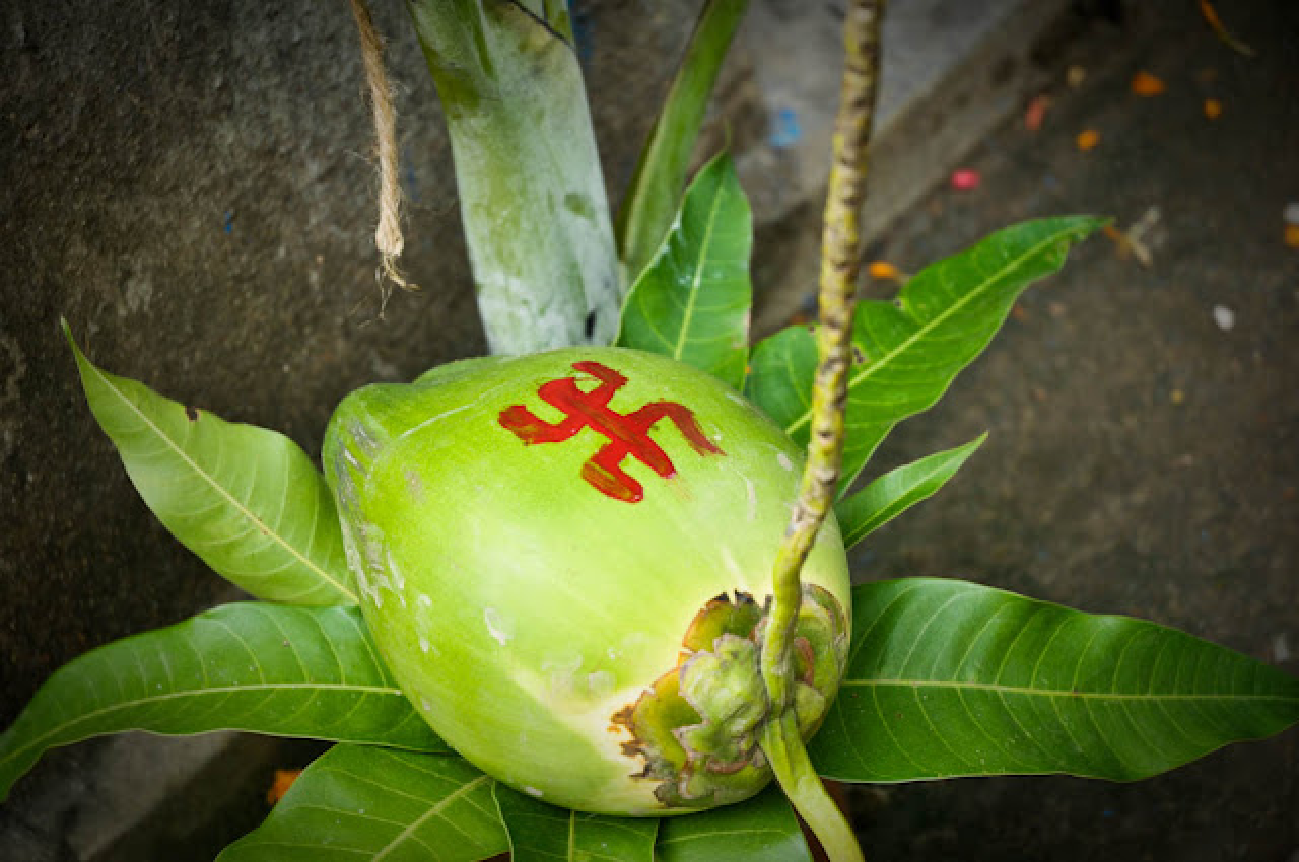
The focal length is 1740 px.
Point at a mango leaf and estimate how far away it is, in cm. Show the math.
Position in the image: (912, 337)
Opposite edges: (782, 422), (1103, 220)
Size in pixels = √((1103 - 782)² + (422 - 220)²) = 379 px
Physical size ≈ 15.4 cm
Depth = focal length · physical size / size in pixels = 1740 · 15.4 / 379 = 70.7 cm
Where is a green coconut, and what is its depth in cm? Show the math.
Position in the image: (583, 570)
Opposite edges: (356, 392), (810, 733)
Size in pixels = √((810 - 356)² + (733 - 392)²) = 568 px
Physical size ≈ 18.5 cm
Depth = focal length · physical size / size in pixels = 1740 · 18.5 / 568 = 56.7 cm
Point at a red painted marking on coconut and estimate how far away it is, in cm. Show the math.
Position in the image: (609, 426)
Opposite edges: (502, 410), (723, 453)
Size in pixels = √((723 - 502)² + (453 - 410)²) = 225 px
Physical size ≈ 7.5 cm
Depth = focal length · physical size / size in pixels = 1740 · 7.5 / 225 = 58.0 cm
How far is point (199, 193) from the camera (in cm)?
74.5
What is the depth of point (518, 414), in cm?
58.5
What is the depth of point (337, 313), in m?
0.84
